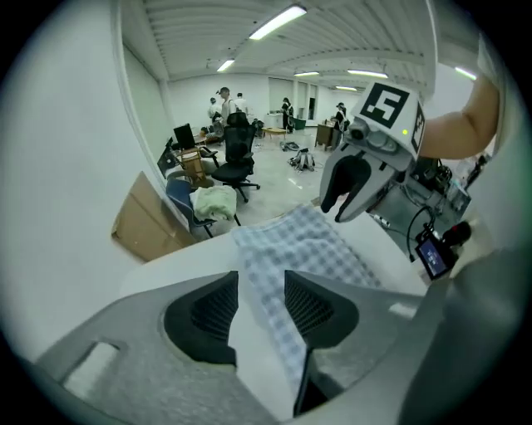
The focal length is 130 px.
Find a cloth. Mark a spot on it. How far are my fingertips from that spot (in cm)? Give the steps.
Where the fingertips would meet: pixel (271, 267), depth ≈ 11.0 cm
Cloth: pixel (214, 202), depth ≈ 103.5 cm
Forward = object depth - fingertip depth = 103.5 - 11.0 = 92.5 cm
Right of the fingertips ≈ -42.1 cm
Down from the fingertips ≈ -11.5 cm
Straight-line distance = sqrt(forward^2 + right^2 + down^2) = sqrt(92.5^2 + (-42.1)^2 + (-11.5)^2) = 102.3 cm
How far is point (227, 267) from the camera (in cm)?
20.3
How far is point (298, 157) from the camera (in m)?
2.870
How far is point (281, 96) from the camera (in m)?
4.025
